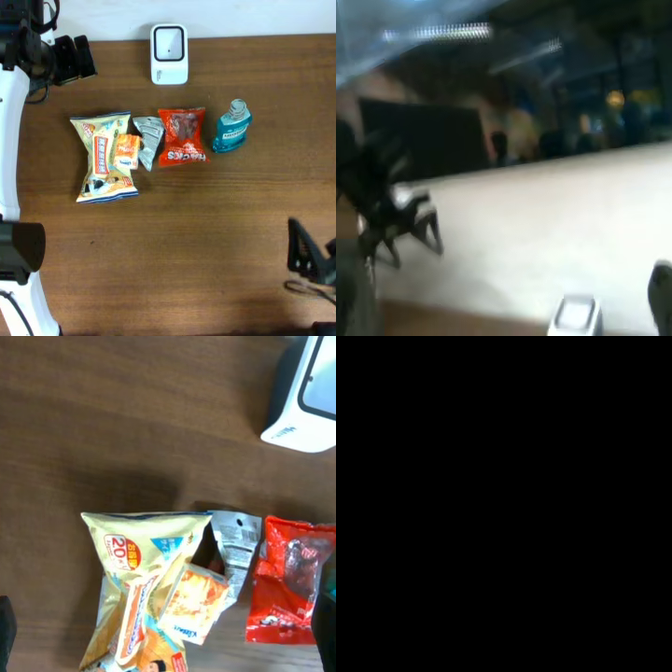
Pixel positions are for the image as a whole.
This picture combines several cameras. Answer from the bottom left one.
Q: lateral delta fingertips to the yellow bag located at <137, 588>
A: Looks like 2.5 cm to the left.
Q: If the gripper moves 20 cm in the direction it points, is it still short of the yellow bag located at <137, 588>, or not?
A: no
